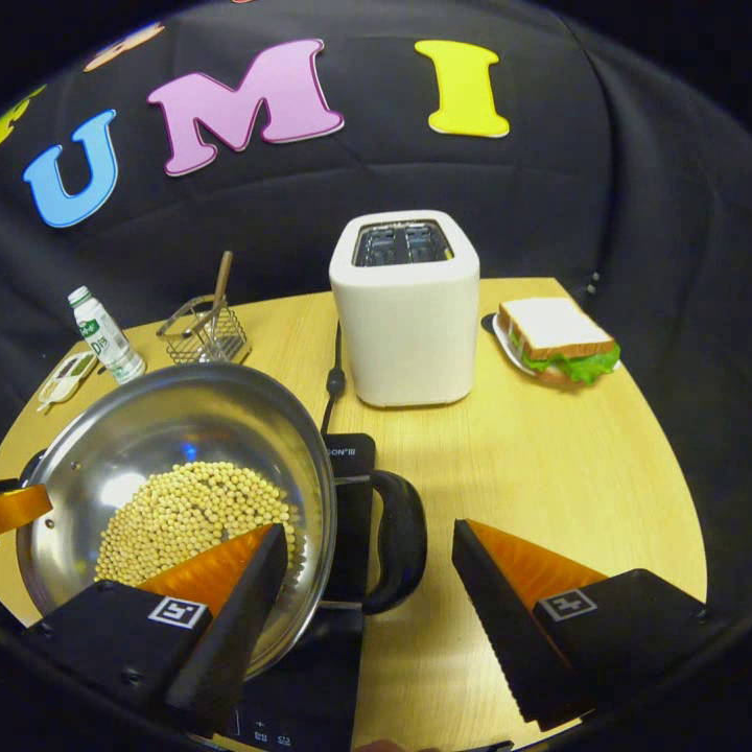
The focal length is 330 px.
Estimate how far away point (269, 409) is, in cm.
21.6
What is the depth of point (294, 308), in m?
0.545
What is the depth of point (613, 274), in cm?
61.5
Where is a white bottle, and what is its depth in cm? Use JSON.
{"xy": [100, 332], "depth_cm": 40.2}
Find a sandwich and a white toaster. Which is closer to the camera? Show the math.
Sandwich: at (565, 351), depth ~ 30.1 cm
White toaster: at (384, 267), depth ~ 24.7 cm
Depths: 24.7 < 30.1
Answer: white toaster
